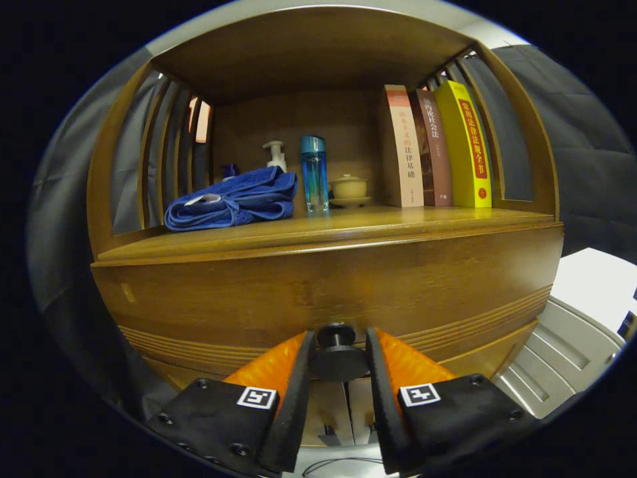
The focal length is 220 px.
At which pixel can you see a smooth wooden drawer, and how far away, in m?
(330,289), 0.138 m

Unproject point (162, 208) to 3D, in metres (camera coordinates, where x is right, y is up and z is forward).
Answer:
(-0.257, 0.059, 0.285)

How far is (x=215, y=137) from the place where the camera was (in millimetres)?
451

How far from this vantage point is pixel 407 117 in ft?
0.959

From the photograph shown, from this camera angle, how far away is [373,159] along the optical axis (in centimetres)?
46.8

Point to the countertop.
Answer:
(330,229)

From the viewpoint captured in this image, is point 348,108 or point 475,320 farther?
point 348,108

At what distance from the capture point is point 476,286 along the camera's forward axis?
13.8 cm

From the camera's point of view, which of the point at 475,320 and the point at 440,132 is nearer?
the point at 475,320

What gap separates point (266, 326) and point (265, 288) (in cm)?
3.6

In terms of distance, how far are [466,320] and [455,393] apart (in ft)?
0.404

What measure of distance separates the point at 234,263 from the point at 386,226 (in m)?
0.106

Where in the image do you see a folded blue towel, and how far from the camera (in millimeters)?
(231, 199), 240 millimeters

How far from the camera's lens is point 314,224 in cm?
18.2

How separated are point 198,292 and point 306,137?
38.9 cm

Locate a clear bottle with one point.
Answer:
(314, 174)

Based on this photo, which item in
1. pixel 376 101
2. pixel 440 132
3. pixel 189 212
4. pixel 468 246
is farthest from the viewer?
pixel 376 101

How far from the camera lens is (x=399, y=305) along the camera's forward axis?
0.140 m

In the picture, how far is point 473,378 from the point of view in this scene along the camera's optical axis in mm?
54

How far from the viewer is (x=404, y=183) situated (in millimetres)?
320

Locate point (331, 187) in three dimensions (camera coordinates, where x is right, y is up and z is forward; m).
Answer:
(0.025, 0.120, 0.430)
